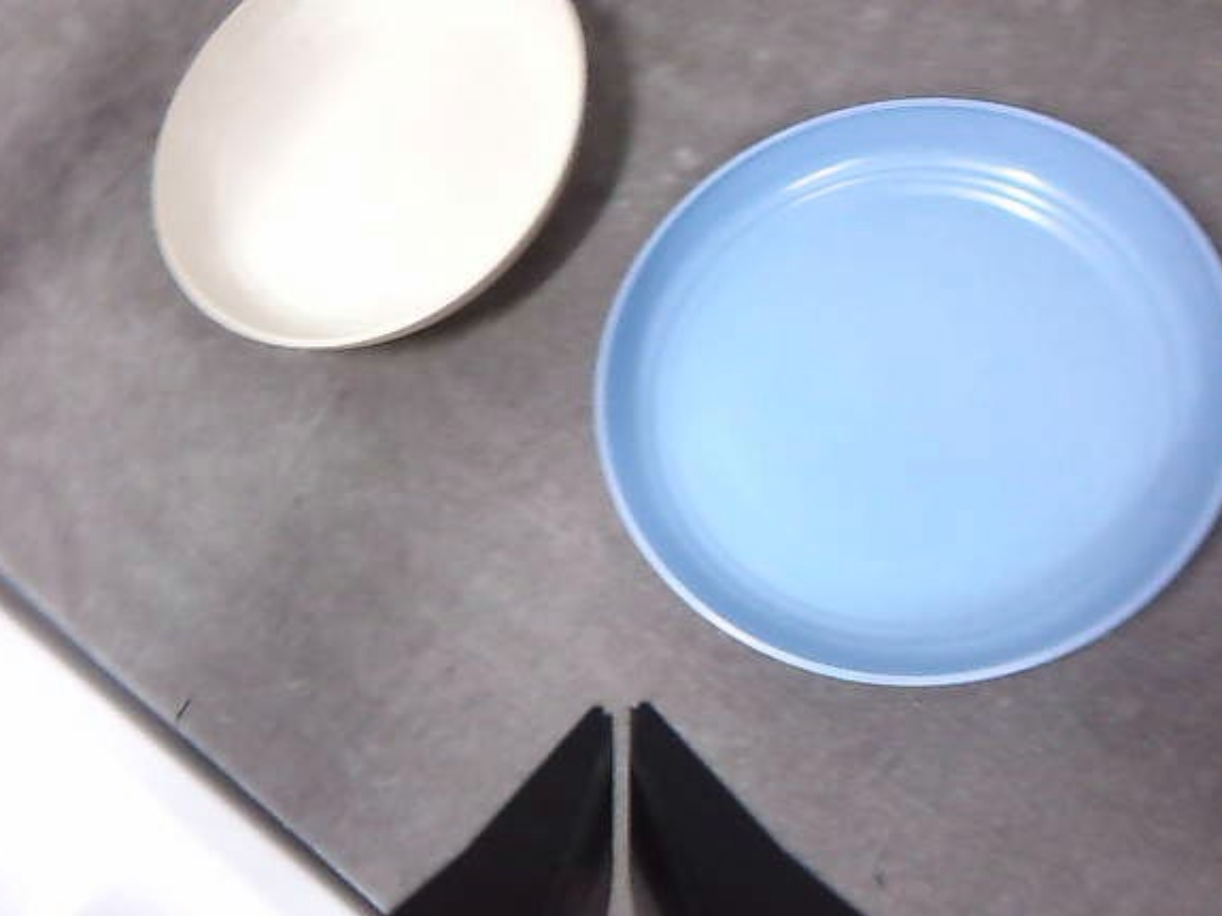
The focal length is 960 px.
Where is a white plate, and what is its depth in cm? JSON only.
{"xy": [366, 154], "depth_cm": 42.3}
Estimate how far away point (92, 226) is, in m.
0.464
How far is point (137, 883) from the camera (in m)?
0.364
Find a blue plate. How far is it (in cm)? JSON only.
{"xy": [923, 387], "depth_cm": 32.5}
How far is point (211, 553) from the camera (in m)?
0.395
